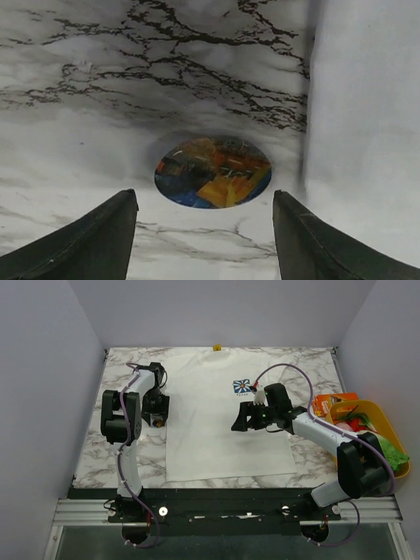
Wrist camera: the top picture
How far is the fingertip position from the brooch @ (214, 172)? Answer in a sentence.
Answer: The Euclidean distance from the gripper fingertips to the brooch @ (214, 172) is 1.5 centimeters.
